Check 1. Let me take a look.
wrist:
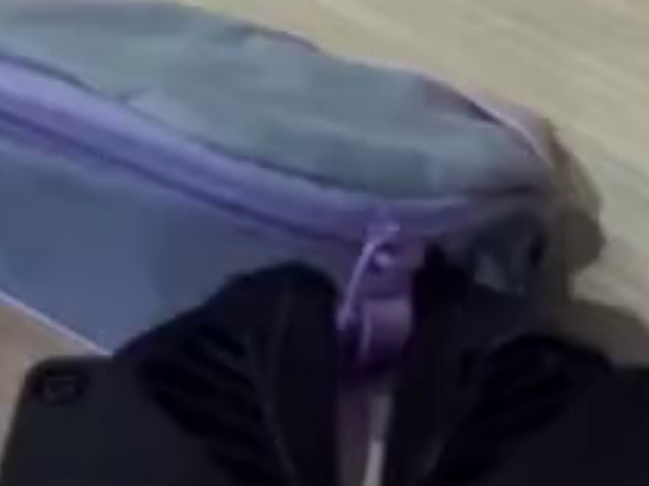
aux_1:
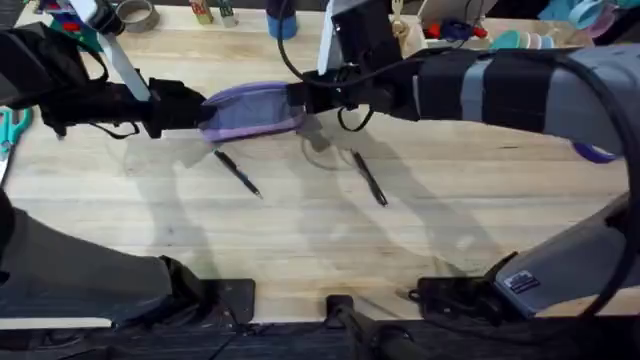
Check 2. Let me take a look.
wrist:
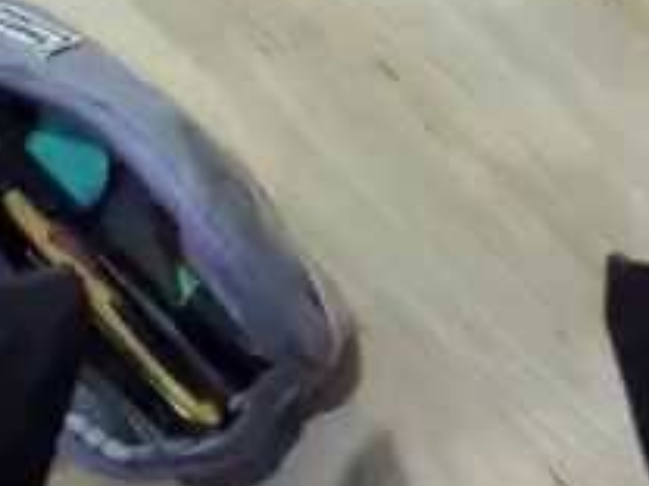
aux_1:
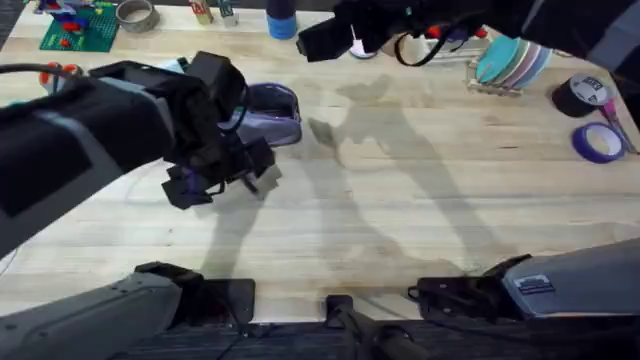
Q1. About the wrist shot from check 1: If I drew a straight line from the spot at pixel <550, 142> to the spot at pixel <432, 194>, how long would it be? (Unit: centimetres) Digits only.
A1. 6.6

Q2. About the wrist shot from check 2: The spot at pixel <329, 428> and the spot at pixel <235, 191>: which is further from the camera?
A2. spot at pixel <329, 428>

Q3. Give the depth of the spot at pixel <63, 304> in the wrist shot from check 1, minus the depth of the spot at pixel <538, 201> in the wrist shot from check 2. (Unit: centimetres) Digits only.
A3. -17.0

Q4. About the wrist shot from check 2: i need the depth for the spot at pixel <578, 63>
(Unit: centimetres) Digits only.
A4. 42.3

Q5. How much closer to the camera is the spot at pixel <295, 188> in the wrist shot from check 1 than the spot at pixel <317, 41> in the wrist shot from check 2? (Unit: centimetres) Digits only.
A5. 24.8

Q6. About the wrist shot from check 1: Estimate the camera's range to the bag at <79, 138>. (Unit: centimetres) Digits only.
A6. 20.5

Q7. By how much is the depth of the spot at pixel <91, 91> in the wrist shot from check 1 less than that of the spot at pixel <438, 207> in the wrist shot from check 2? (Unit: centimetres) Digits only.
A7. 21.3

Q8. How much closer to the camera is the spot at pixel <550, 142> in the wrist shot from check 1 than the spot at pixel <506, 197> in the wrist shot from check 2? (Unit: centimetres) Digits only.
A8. 15.0

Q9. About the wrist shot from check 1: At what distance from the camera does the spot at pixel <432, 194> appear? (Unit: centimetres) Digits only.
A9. 20.8

